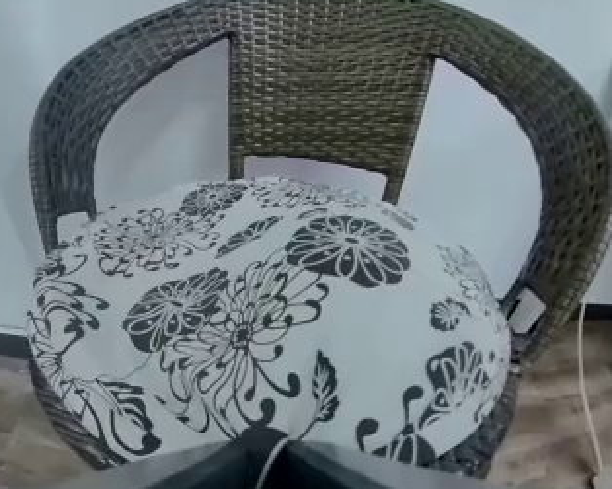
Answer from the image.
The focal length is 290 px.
- the point at column 340, row 180 camera depth (cm): 43.3
- the point at column 431, row 215 camera depth (cm): 62.4
- the point at column 388, row 162 camera depth (cm): 40.8
- the point at column 73, row 121 camera depth (cm): 24.8
- the point at column 63, row 197 camera depth (cm): 23.1
- the point at column 45, row 435 camera depth (cm): 34.5
